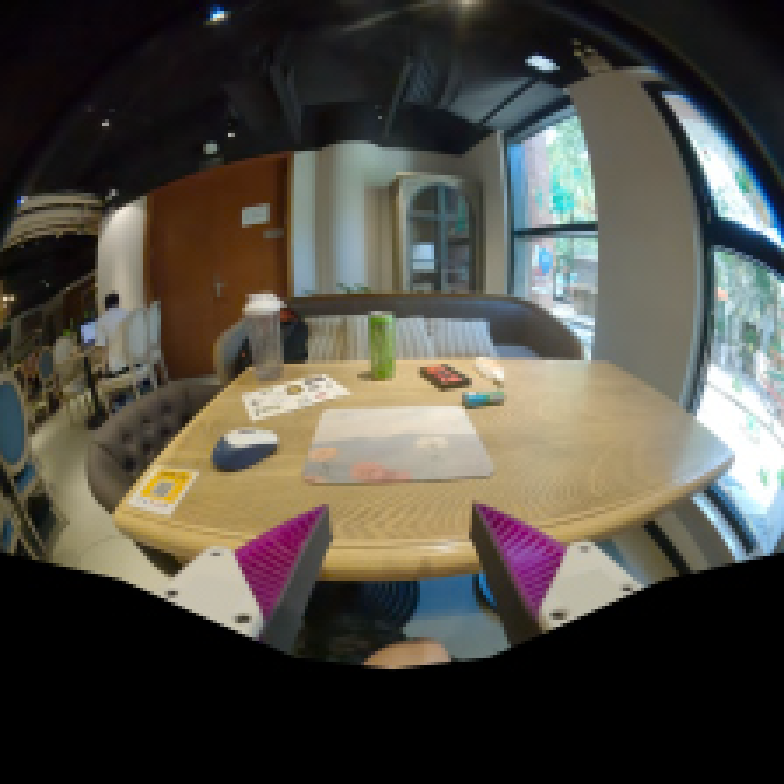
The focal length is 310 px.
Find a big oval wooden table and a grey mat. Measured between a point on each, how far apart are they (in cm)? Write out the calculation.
Big oval wooden table: at (579, 439), depth ≈ 44.1 cm
Grey mat: at (400, 442), depth ≈ 46.2 cm
Offset in the image plane ≈ 30.1 cm
Depth offset = 46.2 − 44.1 = 2.1 cm
Straight-line distance = √(offset in the image plane² + depth offset²) = √(30.1² + 2.1²) = 30.2 cm
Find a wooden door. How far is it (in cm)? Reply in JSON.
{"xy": [194, 253], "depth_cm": 262.1}
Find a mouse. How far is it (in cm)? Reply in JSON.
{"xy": [246, 449], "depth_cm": 40.0}
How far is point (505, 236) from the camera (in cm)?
228.4
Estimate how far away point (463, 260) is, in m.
2.837
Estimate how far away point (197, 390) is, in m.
0.894
